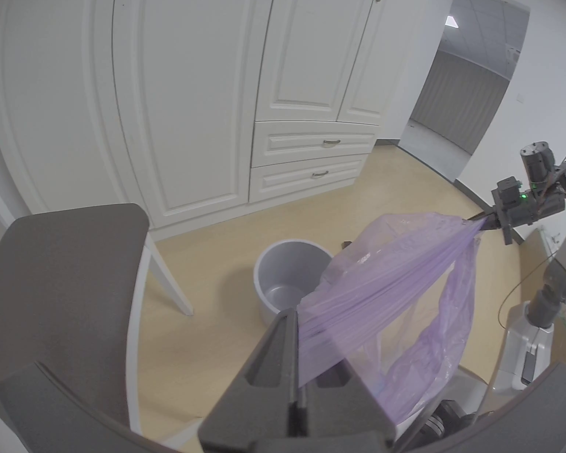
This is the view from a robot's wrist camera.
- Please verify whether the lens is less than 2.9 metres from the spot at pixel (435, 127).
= Nope
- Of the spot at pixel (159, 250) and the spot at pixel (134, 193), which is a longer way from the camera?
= spot at pixel (159, 250)
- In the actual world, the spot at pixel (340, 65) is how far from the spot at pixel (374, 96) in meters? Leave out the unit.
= 0.306
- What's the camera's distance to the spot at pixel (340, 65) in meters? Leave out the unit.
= 0.559
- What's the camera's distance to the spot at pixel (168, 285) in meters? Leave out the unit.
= 0.403
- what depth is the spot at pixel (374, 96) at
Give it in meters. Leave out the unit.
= 0.753
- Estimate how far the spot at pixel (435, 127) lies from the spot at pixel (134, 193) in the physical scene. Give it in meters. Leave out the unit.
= 7.265
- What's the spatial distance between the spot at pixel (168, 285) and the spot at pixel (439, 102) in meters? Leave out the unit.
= 7.389
